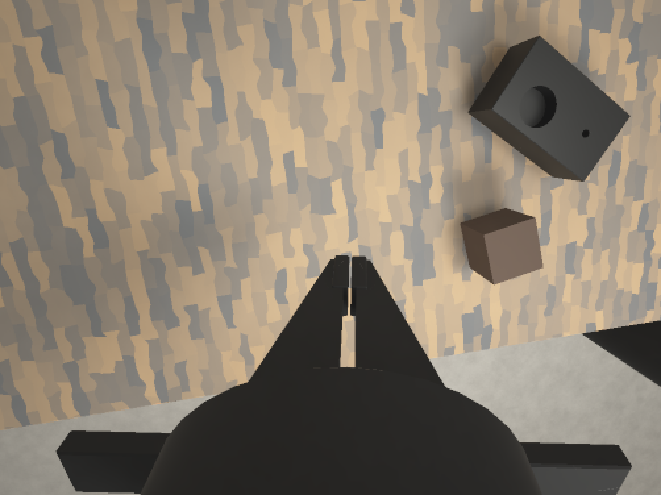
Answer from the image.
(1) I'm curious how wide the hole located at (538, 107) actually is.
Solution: 3 cm.
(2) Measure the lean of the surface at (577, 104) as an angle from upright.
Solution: 90°.
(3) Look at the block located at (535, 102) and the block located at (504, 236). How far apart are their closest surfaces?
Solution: 4 cm.
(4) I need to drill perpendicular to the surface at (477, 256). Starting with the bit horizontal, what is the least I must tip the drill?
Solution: 0°.
